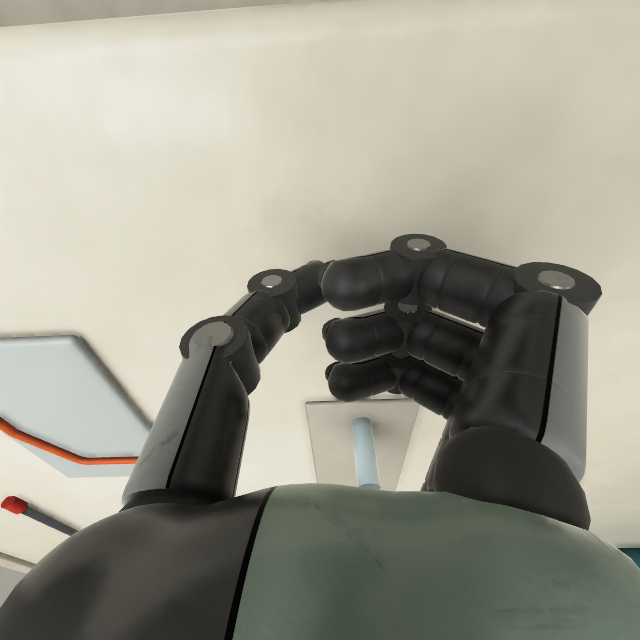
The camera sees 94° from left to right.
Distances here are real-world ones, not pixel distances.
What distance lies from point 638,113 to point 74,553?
0.221 m

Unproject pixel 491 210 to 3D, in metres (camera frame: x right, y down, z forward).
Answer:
(0.088, -0.056, 0.152)

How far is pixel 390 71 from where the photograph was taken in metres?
0.117

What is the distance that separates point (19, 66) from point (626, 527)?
85.7 centimetres

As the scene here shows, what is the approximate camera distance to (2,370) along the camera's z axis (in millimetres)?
222

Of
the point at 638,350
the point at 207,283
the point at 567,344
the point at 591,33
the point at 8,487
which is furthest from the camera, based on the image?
the point at 8,487

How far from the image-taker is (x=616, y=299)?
0.621 ft

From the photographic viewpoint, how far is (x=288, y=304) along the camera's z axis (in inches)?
4.50

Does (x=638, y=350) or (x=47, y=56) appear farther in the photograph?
(x=638, y=350)

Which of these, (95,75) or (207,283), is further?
(207,283)

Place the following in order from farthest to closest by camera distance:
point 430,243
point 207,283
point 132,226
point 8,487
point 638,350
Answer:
point 8,487 > point 638,350 > point 207,283 > point 132,226 > point 430,243

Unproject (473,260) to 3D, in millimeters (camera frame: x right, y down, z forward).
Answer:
(40, -15, 78)

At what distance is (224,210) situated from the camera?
0.500 ft

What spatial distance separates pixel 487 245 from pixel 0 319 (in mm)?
311

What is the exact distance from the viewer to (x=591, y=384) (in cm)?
24.6

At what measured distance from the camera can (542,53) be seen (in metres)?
0.113

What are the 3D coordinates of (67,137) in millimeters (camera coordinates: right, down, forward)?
(-111, -80, 131)

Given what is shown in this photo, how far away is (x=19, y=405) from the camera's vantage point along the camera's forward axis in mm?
252

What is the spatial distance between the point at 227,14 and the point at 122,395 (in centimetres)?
25.9

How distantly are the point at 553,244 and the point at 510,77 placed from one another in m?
0.089

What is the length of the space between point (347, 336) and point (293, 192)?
8.8 centimetres

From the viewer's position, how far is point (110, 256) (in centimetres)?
16.9

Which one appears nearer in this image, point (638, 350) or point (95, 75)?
point (95, 75)
